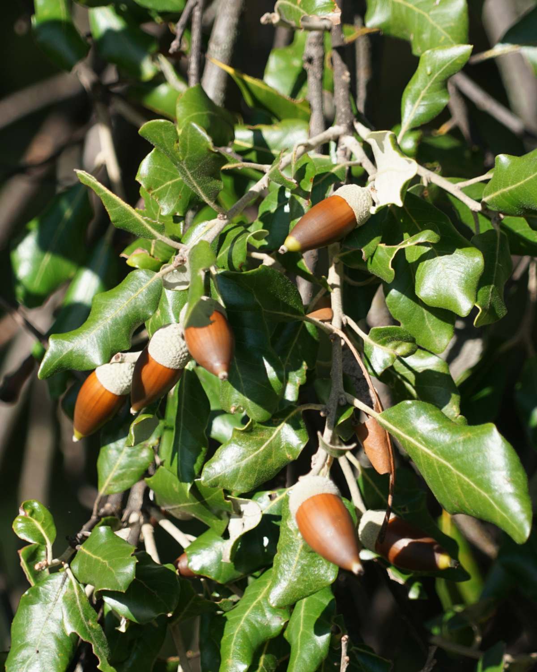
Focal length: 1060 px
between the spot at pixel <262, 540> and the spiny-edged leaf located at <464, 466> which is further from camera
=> spot at pixel <262, 540>
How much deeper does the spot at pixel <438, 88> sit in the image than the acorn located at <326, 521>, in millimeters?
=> 73
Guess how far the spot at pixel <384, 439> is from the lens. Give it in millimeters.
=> 330
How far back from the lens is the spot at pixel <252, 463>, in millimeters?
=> 319
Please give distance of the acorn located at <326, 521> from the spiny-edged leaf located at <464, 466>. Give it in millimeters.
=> 42
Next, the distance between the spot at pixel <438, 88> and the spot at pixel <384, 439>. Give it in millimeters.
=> 127
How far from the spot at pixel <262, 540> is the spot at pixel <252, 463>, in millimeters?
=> 47
